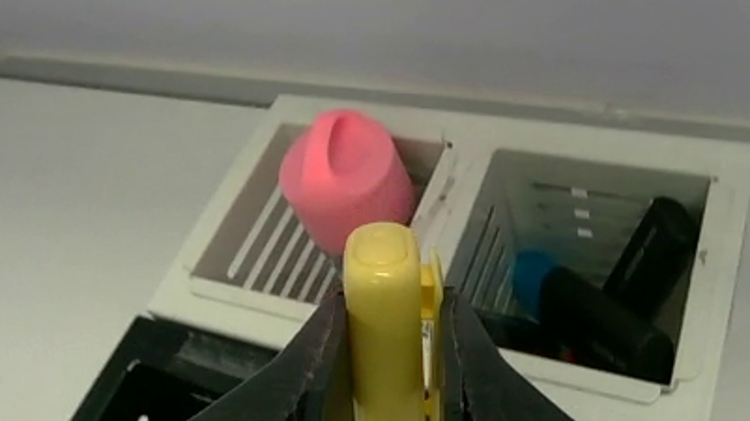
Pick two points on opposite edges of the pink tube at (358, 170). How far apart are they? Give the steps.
Actual size: about 3.9 cm
Edges: (293, 210), (394, 149)
Size in pixels = sqrt((394 - 293)^2 + (210 - 149)^2) = 118 px
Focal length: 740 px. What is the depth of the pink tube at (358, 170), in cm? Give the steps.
Depth = focal length * actual size / size in pixels = 740 * 3.9 / 118 = 24.5 cm
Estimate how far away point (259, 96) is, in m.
0.536
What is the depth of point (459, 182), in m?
0.256
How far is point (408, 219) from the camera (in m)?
0.261
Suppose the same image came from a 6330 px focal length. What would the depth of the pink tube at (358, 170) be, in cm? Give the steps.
Depth = focal length * actual size / size in pixels = 6330 * 3.9 / 118 = 209.2 cm
